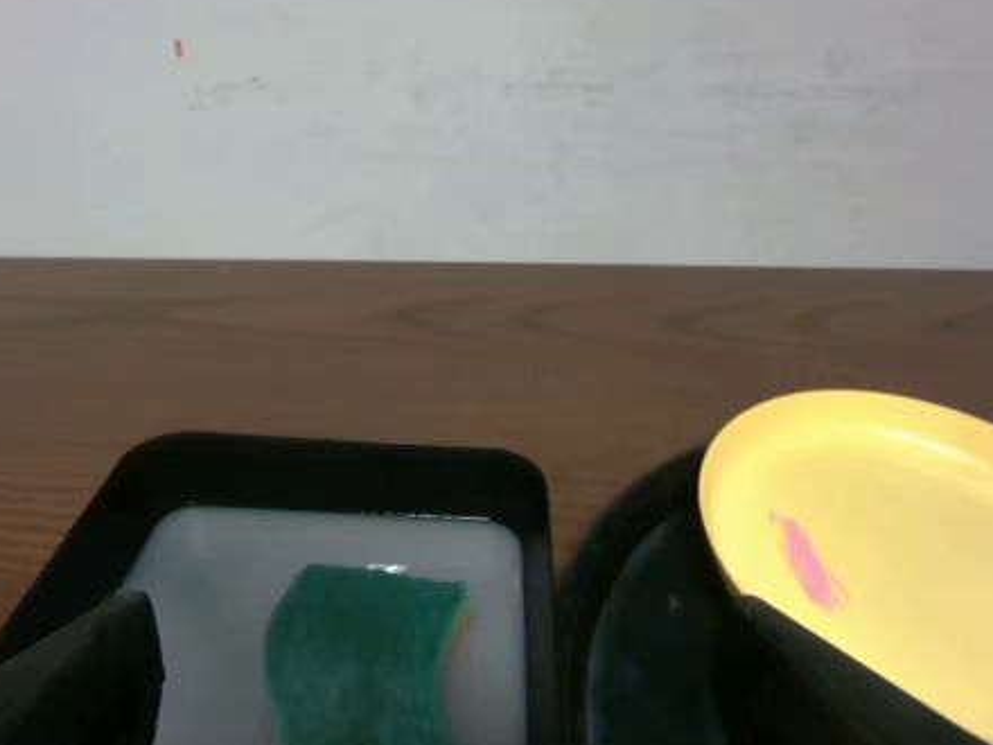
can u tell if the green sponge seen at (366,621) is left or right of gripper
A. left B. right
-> A
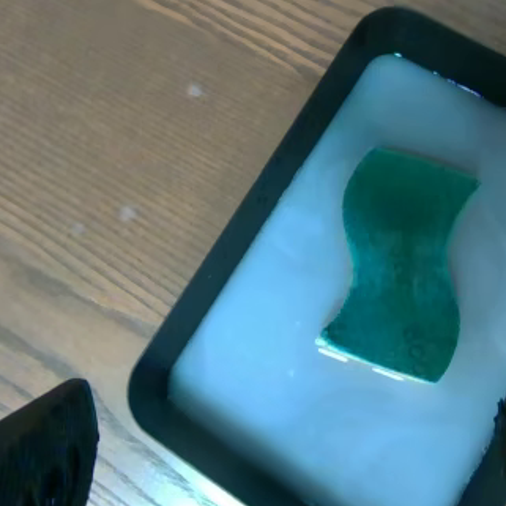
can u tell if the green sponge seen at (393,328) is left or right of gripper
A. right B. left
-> A
